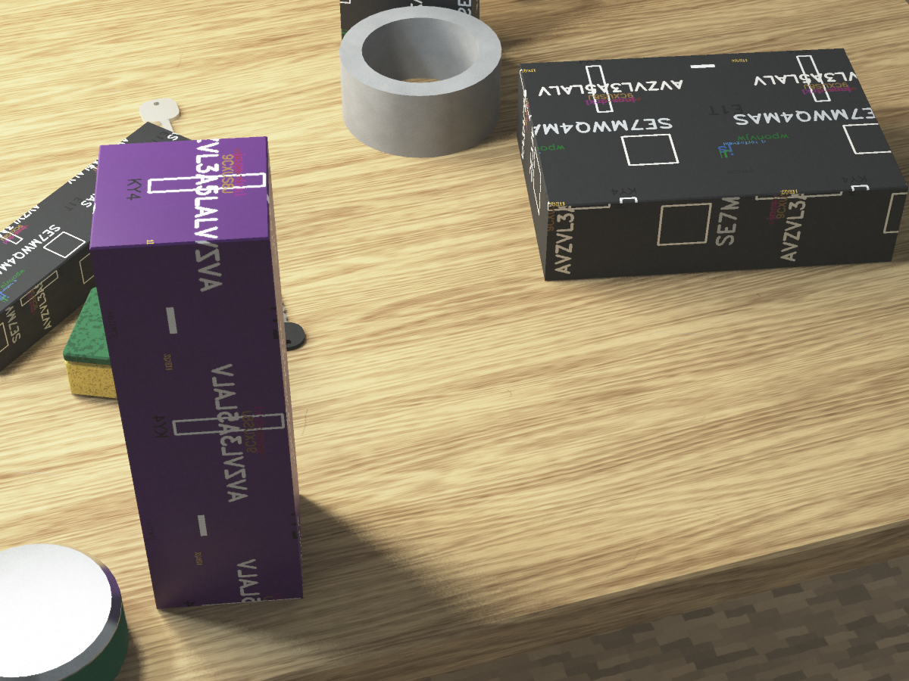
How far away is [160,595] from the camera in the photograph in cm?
81.5

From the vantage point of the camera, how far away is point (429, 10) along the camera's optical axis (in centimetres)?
113.0

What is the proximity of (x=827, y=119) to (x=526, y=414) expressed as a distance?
0.904 feet

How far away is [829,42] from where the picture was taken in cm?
119.0

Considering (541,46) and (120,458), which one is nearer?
(120,458)

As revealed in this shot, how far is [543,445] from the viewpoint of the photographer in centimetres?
90.4

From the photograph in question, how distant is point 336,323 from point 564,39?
331 mm

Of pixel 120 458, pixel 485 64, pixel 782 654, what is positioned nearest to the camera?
pixel 120 458

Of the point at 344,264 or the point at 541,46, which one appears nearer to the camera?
the point at 344,264

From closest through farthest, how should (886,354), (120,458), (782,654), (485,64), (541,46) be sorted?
(120,458)
(886,354)
(485,64)
(541,46)
(782,654)

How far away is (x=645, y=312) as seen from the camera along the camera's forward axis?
3.221 ft

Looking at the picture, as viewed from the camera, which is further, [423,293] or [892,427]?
[423,293]

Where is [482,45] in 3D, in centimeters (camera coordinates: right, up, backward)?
(1.8, 19.1, -109.9)

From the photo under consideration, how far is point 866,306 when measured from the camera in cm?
98.6

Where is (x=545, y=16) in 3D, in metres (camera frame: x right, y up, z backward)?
(0.065, 0.233, -1.214)

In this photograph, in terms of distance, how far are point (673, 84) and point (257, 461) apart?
426 millimetres

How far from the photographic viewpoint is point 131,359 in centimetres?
70.9

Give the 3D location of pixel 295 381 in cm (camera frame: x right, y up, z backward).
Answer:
(-8.8, -2.3, -93.9)

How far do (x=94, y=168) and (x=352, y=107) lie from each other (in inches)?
6.85

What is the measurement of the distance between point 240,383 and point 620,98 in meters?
0.406

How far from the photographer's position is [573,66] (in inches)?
41.96

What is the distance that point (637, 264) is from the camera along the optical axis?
0.998m

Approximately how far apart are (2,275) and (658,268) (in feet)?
1.237
